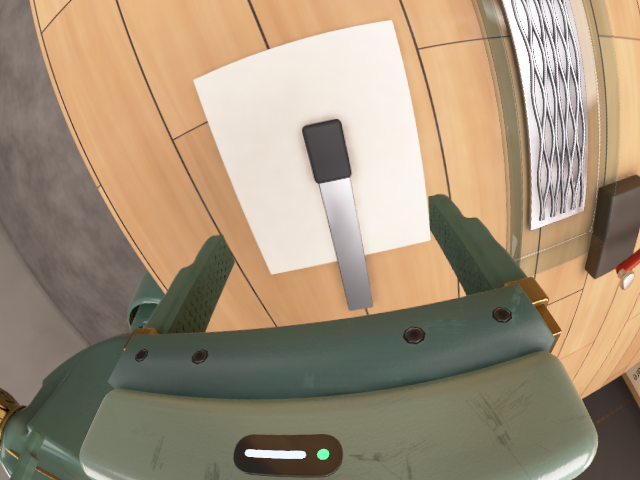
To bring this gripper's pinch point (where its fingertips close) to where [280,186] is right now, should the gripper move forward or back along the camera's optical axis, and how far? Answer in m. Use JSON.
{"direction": "forward", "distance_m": 0.116}

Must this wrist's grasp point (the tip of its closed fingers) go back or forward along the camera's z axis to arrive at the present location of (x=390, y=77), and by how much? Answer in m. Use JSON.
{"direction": "forward", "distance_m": 0.061}

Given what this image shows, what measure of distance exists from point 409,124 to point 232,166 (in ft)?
0.54

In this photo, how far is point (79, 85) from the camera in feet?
0.68

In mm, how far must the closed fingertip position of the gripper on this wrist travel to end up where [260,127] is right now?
140

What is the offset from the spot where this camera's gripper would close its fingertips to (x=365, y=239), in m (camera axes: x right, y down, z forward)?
(0.044, 0.004, 0.144)

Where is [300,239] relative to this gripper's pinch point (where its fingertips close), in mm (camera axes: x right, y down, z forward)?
(-23, 4, 146)

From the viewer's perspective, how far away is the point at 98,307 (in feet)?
4.85

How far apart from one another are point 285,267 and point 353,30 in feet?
0.80

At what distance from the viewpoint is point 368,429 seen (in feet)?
0.13

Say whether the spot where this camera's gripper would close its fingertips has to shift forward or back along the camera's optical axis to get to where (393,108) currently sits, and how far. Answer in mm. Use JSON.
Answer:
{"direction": "forward", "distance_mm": 75}

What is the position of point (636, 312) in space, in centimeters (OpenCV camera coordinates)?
(76.2, 17.5, 38.3)

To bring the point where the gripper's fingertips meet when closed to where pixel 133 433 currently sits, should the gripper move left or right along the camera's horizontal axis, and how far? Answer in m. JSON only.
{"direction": "left", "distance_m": 0.043}

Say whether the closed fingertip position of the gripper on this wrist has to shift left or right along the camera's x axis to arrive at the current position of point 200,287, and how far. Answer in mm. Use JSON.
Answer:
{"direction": "left", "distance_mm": 56}

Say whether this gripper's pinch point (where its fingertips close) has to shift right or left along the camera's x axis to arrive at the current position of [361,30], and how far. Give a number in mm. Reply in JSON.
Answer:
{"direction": "right", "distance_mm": 31}

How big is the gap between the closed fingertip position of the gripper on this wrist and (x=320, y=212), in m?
0.13

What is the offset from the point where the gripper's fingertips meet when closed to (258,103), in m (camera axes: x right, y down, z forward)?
(-0.056, -0.113, 0.076)

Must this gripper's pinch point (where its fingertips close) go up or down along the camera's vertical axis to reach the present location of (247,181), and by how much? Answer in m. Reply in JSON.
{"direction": "up", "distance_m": 0.051}

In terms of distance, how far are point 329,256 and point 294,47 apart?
20.7 cm

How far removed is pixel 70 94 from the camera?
0.695 ft
